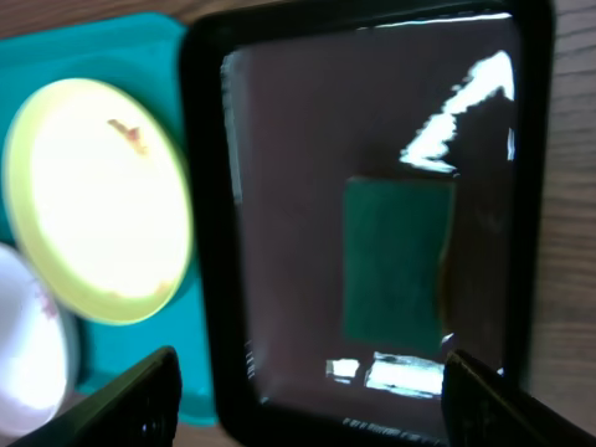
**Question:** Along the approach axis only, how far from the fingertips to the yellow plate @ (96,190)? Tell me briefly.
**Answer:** 22.8 centimeters ahead.

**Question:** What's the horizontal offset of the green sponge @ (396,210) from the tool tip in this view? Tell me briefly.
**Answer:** Just about 4.4 centimeters to the right.

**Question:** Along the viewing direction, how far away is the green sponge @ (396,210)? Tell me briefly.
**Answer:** 20.7 centimeters or so.

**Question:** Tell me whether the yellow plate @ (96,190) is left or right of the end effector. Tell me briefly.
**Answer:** From what I can see, left.

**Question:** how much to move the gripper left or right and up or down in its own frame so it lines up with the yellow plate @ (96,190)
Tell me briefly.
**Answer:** It's 17.2 centimeters to the left and 3.9 centimeters down.

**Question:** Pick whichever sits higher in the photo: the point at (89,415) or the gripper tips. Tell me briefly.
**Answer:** The gripper tips are higher in the photo.

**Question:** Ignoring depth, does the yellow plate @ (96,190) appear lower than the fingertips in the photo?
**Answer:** No.

